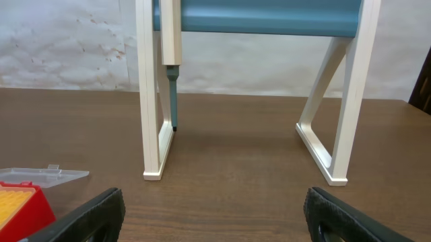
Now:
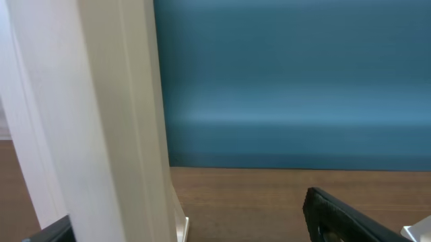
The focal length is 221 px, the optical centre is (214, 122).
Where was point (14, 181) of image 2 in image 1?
[54, 105]
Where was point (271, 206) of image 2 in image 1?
[228, 118]
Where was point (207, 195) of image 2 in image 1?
[189, 113]
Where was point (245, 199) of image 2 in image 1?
[213, 115]
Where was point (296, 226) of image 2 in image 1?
[241, 125]
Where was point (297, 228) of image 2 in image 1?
[242, 126]
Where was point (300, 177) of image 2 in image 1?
[248, 108]
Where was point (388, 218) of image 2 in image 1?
[294, 123]
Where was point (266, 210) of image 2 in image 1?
[225, 119]
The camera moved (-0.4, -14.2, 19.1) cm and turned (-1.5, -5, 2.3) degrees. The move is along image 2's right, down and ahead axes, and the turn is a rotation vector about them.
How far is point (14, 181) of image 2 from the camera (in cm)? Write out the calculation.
Same point in image 1: (54, 105)
Lens distortion: small
Without the rotation = (54, 105) rotated by (1.5, 5, -2.3) degrees = (81, 106)
Disparity in y = 106 - 181 = -75 px
Pixels from centre = 106 - 122 = -16 px
Depth = (focal length × move down - pixels from centre × move ahead) / disparity = (221 × (-14.2) - (-16) × 19.1) / (-75) = (-3138.2 - (-305.6)) / (-75) = -2832.6 / (-75) = 37.8 cm
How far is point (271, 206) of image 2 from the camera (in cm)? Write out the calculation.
Same point in image 1: (228, 118)
Lens distortion: small
Without the rotation = (228, 118) rotated by (1.5, 5, -2.3) degrees = (247, 111)
Disparity in y = 111 - 206 = -95 px
Pixels from centre = 111 - 122 = -11 px
Depth = (focal length × move down - pixels from centre × move ahead) / disparity = (221 × (-14.2) - (-11) × 19.1) / (-95) = (-3138.2 - (-210.1)) / (-95) = -2928.1 / (-95) = 30.8 cm
